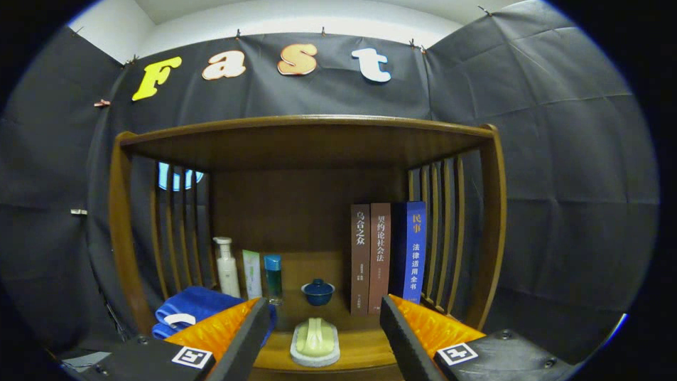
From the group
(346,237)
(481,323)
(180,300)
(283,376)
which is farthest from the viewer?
(346,237)

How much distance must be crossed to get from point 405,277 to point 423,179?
0.247m

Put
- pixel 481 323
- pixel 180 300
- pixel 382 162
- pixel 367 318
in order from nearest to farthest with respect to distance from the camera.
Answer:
pixel 481 323 < pixel 180 300 < pixel 367 318 < pixel 382 162

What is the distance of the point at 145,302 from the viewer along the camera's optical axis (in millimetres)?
221

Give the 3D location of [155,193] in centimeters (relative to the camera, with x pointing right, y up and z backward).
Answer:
(-31.9, 0.1, -31.5)

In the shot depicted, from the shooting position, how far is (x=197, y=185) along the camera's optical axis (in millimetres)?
514

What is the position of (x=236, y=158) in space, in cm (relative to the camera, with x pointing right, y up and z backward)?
(-19.2, 7.2, -40.8)

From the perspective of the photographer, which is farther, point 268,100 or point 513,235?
point 268,100

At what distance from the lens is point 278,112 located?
1.014 meters

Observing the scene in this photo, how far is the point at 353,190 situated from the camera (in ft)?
1.920

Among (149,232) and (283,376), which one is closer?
(283,376)

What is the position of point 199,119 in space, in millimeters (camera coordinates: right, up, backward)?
(-646, 400, -917)

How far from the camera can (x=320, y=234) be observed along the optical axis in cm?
56.7

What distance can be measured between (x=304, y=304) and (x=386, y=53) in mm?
1533

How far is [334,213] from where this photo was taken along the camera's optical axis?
0.575m

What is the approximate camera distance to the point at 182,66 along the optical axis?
933 millimetres

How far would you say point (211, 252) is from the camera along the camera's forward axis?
50.5cm

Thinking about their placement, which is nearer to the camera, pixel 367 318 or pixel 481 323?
pixel 481 323

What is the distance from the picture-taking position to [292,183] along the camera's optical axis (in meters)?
0.573

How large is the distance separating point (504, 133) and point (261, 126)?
0.877 m

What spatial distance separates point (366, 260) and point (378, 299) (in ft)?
0.330

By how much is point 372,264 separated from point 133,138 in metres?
0.474

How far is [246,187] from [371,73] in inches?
40.66
